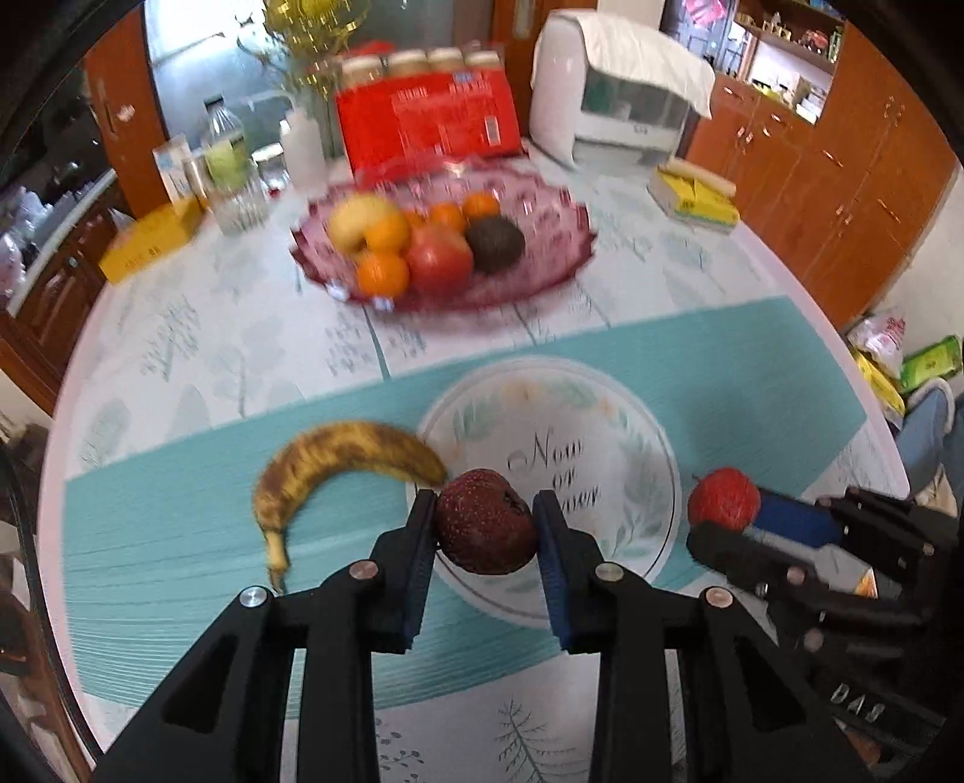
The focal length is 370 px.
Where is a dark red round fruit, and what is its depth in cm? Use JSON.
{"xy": [485, 521], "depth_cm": 10.1}
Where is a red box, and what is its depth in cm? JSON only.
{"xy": [425, 127], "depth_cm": 39.9}
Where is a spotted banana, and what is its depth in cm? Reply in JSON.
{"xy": [344, 461], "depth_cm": 22.8}
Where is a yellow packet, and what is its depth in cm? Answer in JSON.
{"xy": [693, 193], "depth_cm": 43.2}
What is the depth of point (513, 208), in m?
0.371
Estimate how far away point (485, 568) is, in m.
0.104
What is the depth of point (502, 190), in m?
0.373
